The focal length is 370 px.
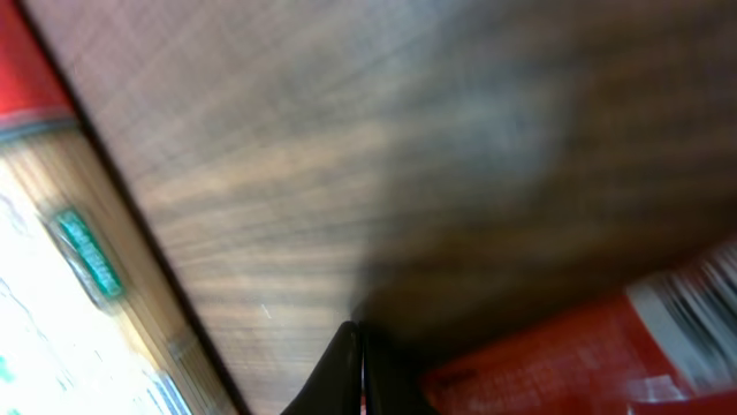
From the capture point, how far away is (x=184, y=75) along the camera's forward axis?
0.296 feet

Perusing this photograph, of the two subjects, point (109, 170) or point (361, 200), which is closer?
point (361, 200)

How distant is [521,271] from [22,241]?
0.418 ft

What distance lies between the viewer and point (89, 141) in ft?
0.380

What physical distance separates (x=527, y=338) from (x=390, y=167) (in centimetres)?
4.4

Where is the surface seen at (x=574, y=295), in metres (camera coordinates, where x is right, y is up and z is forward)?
(0.039, -0.017, 0.070)

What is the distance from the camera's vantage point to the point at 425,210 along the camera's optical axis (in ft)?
0.250

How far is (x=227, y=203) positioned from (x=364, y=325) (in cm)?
4.9

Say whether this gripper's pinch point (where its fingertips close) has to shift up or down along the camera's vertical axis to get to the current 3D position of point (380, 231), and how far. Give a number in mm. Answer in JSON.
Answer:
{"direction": "up", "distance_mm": 29}

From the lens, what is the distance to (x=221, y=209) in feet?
0.335

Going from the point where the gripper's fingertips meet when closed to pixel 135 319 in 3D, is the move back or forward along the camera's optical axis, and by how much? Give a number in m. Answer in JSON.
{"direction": "forward", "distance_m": 0.018}

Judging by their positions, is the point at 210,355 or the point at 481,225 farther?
the point at 210,355

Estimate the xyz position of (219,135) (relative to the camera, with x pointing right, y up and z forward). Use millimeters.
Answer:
(-36, 17, 93)

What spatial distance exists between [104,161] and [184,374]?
0.240 ft

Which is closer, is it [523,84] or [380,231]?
[523,84]

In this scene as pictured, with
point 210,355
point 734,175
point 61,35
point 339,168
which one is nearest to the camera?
point 734,175

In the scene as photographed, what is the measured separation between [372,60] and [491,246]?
4.2 centimetres

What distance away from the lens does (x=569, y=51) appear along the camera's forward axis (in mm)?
56

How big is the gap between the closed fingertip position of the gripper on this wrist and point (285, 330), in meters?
0.028

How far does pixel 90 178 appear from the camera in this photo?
0.111 metres

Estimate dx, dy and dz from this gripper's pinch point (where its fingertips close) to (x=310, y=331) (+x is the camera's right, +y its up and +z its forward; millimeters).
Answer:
(-15, -1, 11)

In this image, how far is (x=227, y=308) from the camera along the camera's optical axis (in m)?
0.118

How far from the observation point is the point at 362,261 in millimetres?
88

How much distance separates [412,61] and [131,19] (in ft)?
0.239

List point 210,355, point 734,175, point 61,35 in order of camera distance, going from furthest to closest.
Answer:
point 210,355, point 61,35, point 734,175

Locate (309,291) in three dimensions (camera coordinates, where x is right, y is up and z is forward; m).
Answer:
(-0.015, -0.023, 0.099)

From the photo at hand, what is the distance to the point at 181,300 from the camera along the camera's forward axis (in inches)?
5.05
